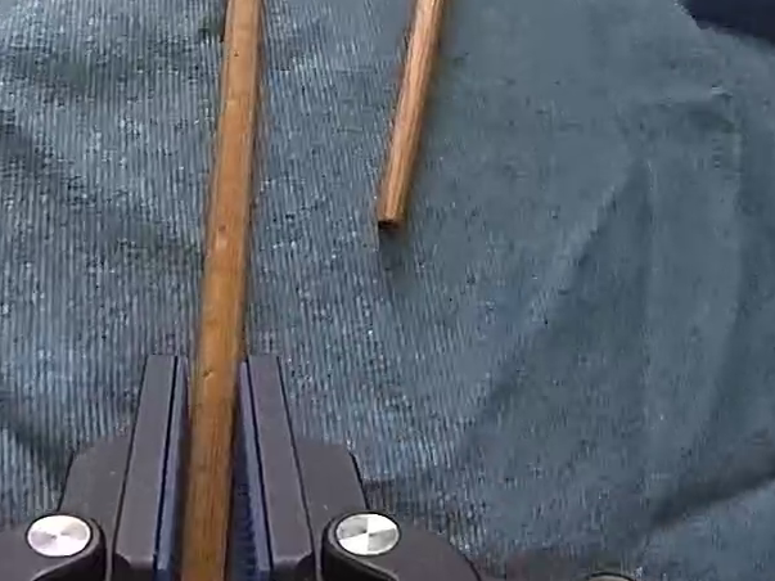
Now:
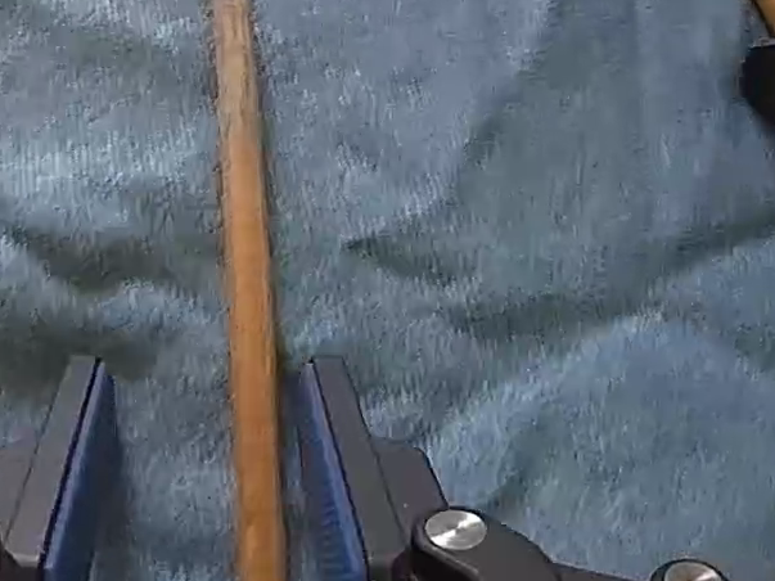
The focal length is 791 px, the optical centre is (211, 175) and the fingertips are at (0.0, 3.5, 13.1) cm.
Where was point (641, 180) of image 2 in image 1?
[638, 443]
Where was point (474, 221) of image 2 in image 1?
[485, 475]
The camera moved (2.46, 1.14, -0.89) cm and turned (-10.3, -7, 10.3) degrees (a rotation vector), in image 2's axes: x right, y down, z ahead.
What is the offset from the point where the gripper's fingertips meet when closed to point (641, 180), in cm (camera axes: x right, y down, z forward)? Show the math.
Same point in image 1: (638, 443)
Lens distortion: too large to triangulate
Estimated depth ≈ 14.2 cm
Right of the camera ≈ 8.6 cm
Down from the camera ≈ 0.1 cm
From the fingertips = (right, down, depth) − fingertips = (8.6, 0.1, 14.2) − (0.0, 3.5, 13.1) = (8.6, -3.4, 1.1) cm
Between the fingers? no
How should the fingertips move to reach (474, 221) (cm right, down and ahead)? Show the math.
Same point in image 1: (485, 475)
Lens distortion: too large to triangulate
Estimated depth ≈ 13.9 cm
Right of the camera ≈ 4.8 cm
Down from the camera ≈ 0.9 cm
From the fingertips = (right, down, depth) − fingertips = (4.8, 0.9, 13.9) − (0.0, 3.5, 13.1) = (4.8, -2.6, 0.8) cm
Between the fingers? no
